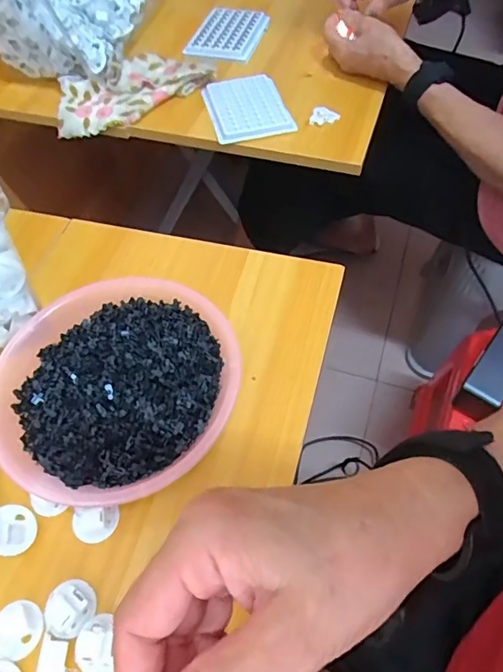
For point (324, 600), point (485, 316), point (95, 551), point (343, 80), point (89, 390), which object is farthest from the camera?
point (485, 316)

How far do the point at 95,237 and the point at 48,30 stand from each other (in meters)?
0.308

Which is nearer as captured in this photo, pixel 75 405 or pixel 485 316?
pixel 75 405

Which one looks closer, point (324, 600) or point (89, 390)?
point (324, 600)

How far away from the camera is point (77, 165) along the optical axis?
2.903 feet

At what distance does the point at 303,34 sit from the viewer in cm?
73.3

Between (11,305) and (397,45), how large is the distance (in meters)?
0.529

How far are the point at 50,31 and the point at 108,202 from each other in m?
0.365

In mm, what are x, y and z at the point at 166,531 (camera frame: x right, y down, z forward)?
(-62, 142, 360)

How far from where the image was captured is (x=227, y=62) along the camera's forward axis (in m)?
0.682

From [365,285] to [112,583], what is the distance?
82.7 cm

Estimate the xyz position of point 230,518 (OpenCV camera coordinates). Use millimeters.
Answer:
(-8, 66, 180)

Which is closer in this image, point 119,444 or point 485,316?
point 119,444

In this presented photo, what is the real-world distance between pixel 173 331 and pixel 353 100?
44.2 cm

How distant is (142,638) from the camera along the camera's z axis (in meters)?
0.175

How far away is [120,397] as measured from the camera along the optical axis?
0.389 metres

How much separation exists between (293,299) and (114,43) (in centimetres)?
48.2

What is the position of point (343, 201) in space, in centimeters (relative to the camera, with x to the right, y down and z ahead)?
(15.0, -21.8, 80.0)

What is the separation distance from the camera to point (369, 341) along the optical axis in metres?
1.014

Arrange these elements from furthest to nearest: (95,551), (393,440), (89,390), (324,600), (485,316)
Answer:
(393,440) > (485,316) > (89,390) > (95,551) > (324,600)

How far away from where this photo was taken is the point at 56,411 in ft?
1.256

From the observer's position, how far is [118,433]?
0.369m

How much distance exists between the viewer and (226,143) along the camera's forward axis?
0.589 metres
